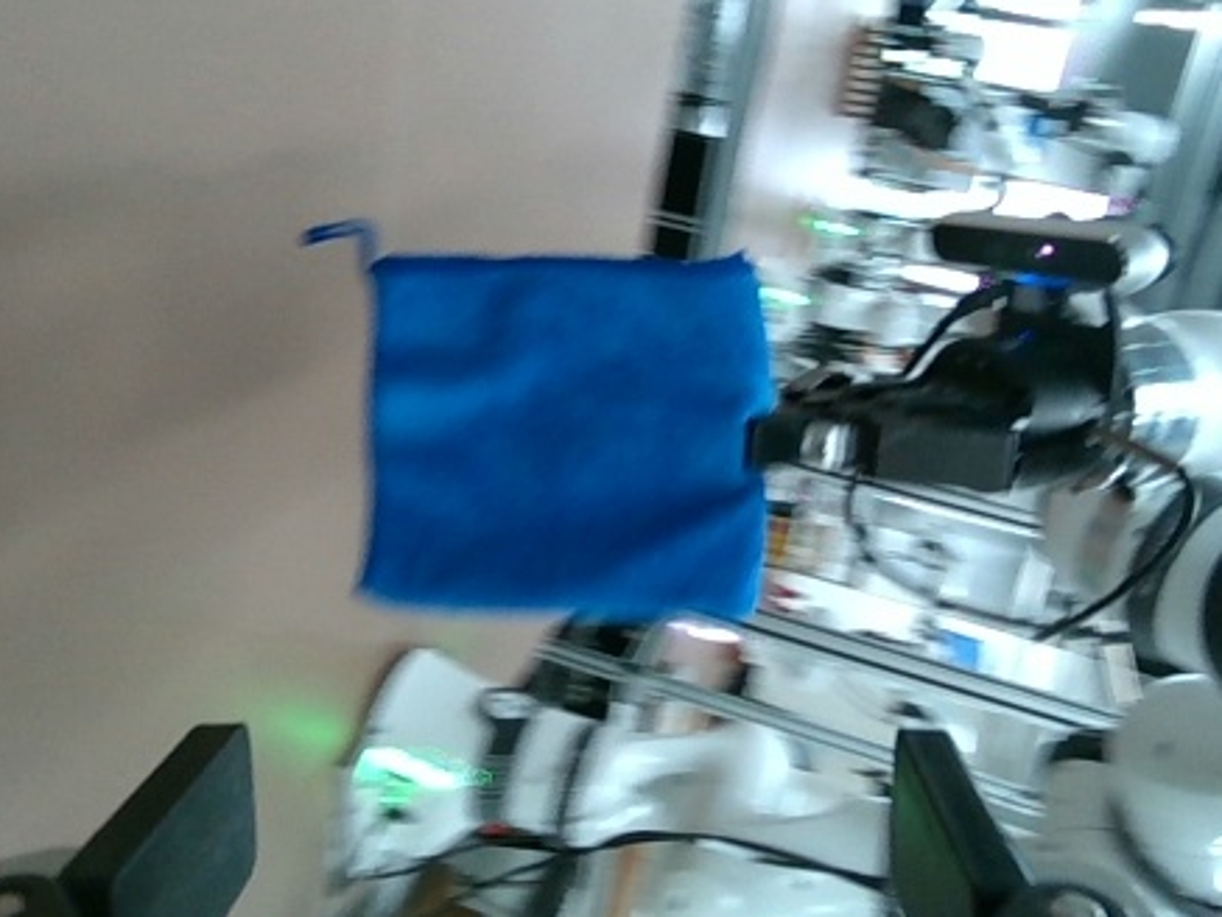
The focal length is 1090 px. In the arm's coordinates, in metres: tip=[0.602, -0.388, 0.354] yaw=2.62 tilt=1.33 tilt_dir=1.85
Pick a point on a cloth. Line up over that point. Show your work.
Cloth: at (566, 401)
Spot straight below the gripper: left of the picture
Error right in the picture ≈ 0.212 m
Error up in the picture ≈ -0.172 m
Picture right, in the arm's axes = (cos(yaw), sin(yaw)) = (cos(2.62), sin(2.62)) = (-0.867, 0.498)
Picture up, in the arm's axes = (-sin(yaw), cos(yaw)) = (-0.498, -0.867)
Move = error right * picture right + error up * picture up = 0.212 * (-0.867, 0.498) + (-0.172) * (-0.498, -0.867) = (-0.098, 0.255) m
New position = tip + move = (0.602, -0.388) + (-0.098, 0.255) = (0.504, -0.133) m
Distance to move = sqrt((-0.098)^2 + 0.255^2) = 0.273 m
Already lined up (within 0.02 m)? 0.273 >= 0.02, so no
